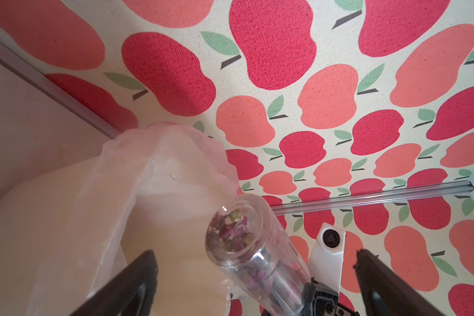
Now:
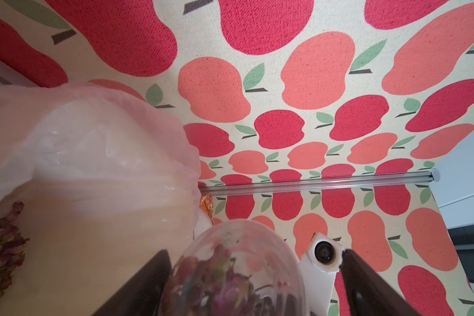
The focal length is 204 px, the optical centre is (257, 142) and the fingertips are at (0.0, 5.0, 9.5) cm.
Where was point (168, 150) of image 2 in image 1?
[217, 167]
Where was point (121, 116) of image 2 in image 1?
[188, 143]
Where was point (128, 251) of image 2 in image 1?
[187, 249]
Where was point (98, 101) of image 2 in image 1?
[176, 133]
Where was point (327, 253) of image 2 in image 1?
[333, 238]
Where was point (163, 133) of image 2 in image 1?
[213, 154]
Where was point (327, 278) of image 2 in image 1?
[335, 258]
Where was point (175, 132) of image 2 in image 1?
[221, 154]
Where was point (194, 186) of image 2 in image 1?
[234, 199]
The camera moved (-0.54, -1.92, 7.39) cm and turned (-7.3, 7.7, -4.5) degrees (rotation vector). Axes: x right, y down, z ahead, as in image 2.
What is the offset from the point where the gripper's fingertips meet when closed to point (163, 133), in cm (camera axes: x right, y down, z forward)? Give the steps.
In image 1: (213, 154)
Lens distortion: small
Without the rotation = (213, 154) rotated by (7.3, -7.7, 4.5) degrees = (183, 123)
Parallax in x = 183 − 163 = 20 px
Pixels from centre = 183 − 257 = -74 px
Depth = (focal length × move right − pixels from centre × move ahead) ÷ parallax = (204 × (-0.54) − (-74) × 7.39) ÷ 20 = (-110.16 − (-546.86)) ÷ 20 = 436.7 ÷ 20 = 21.8 cm
Right of the camera = (x − centre x) × depth ÷ focal length = (163 − 257) × 21.8 ÷ 204 = -10.0 cm
Down from the camera = (y − centre y) × depth ÷ focal length = (133 − 142) × 21.8 ÷ 204 = -1.0 cm
From the fingertips = (right, down, depth) − fingertips = (-10.0, -1.0, 21.8) − (0.0, 5.0, 9.5) = (-10.0, -6.0, 12.3) cm
Would closing now pinch that exact spot? no
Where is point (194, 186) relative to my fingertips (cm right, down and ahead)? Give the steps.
In image 1: (234, 199)
Lens distortion: small, but non-square pixels can throw off triangulation
Depth by eye ≈ 28.0 cm
Right of the camera ≈ -8.7 cm
Down from the camera ≈ 5.7 cm
From the fingertips = (right, down, depth) − fingertips = (-8.7, 5.7, 28.0) − (0.0, 5.0, 9.5) = (-8.7, 0.7, 18.5) cm
Would closing now pinch that exact spot? no
